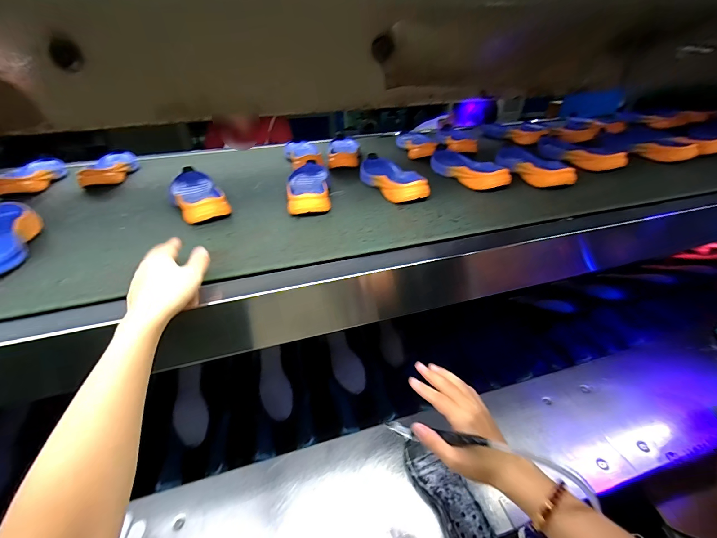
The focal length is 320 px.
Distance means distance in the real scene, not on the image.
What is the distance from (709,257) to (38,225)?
2115 millimetres

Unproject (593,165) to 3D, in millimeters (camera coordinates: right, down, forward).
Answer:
(586, -258, 797)

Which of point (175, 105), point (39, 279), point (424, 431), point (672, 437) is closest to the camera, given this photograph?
point (175, 105)

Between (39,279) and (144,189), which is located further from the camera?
(144,189)

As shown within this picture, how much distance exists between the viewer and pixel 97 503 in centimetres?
22.4

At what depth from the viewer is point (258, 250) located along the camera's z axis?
49.2 centimetres

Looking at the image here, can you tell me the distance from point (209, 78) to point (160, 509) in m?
0.669

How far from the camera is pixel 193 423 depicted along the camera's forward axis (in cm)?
69.9

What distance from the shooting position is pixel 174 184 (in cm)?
66.5

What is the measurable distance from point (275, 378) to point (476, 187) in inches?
24.67

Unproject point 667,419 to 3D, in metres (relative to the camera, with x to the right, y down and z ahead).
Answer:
(0.680, 0.330, 0.705)

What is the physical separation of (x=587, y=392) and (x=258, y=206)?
851 mm

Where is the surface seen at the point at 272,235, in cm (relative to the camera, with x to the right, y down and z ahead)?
(-14.4, -5.5, 53.2)

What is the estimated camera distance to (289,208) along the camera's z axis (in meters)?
0.583

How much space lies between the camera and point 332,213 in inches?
23.71

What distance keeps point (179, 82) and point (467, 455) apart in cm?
41.1

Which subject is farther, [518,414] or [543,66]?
[518,414]

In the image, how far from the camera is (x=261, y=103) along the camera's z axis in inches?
8.20

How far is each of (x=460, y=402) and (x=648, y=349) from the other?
0.864 m

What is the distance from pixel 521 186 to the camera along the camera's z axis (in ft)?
2.306

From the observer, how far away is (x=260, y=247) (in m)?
0.501

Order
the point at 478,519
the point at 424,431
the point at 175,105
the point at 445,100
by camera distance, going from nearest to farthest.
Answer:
1. the point at 175,105
2. the point at 445,100
3. the point at 424,431
4. the point at 478,519

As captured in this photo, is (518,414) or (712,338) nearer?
(518,414)
